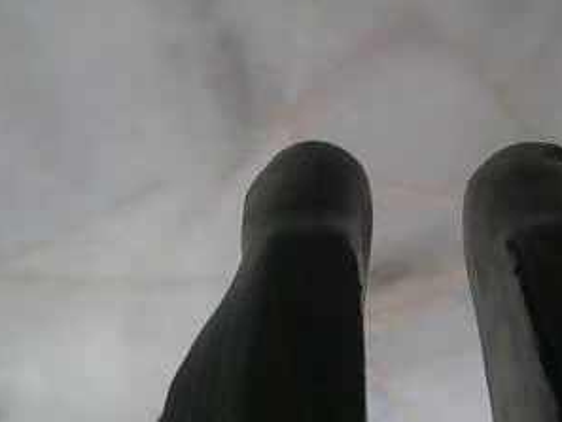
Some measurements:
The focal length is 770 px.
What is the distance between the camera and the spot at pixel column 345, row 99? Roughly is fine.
59cm
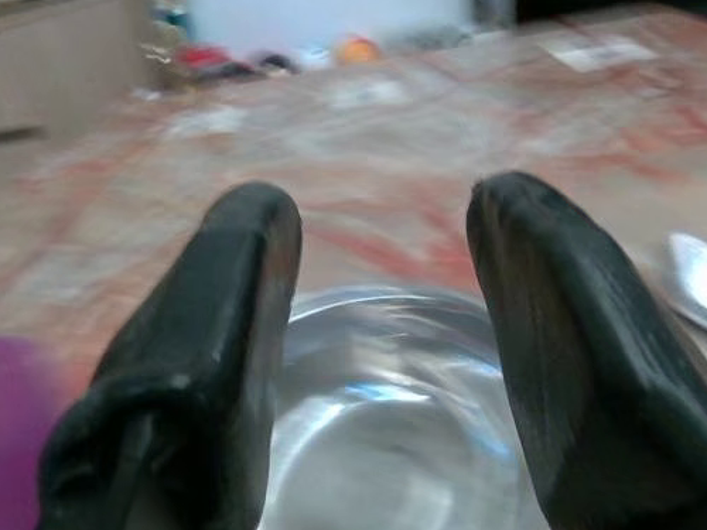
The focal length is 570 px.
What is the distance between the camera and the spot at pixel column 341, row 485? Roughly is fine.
20cm
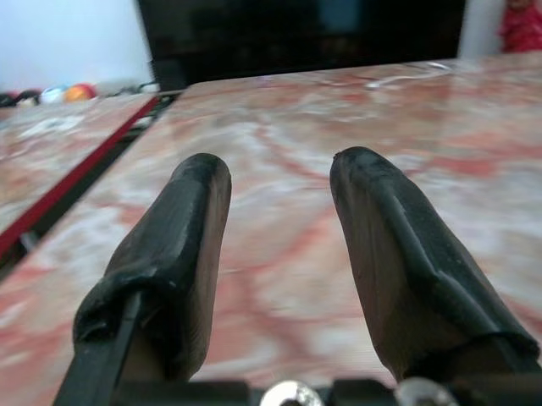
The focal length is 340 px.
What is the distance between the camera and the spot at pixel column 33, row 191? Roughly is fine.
44cm
